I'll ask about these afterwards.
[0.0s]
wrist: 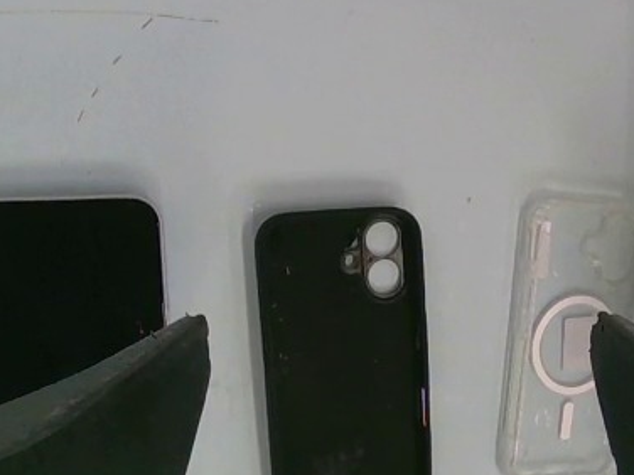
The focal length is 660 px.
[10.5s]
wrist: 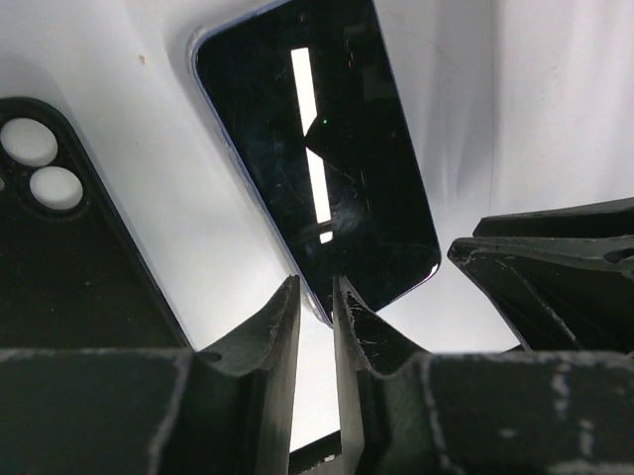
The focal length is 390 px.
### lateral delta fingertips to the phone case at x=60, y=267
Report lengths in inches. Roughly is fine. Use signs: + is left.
4

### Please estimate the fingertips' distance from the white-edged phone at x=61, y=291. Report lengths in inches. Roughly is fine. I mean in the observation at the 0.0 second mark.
7

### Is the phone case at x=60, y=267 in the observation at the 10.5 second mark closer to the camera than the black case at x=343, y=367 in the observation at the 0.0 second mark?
Yes.

